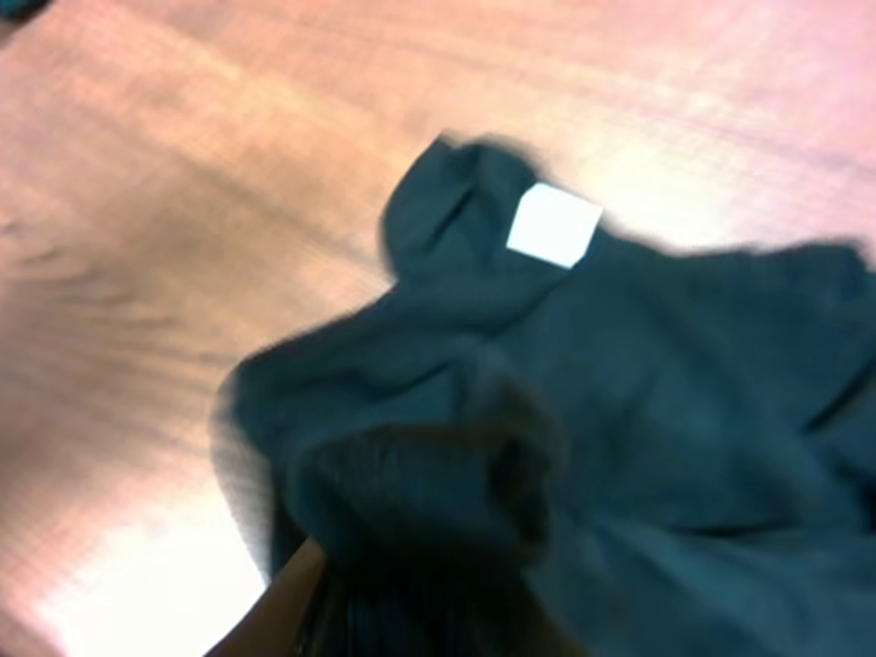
what's the forward distance to the garment located at (x=681, y=466) from the fingertips along the approach axis
Give it in inches. Digits only. Answer: 6.3
How far sideways must you move the gripper to be aligned with the garment located at (x=681, y=466) (inches)? Answer: 5.4 right
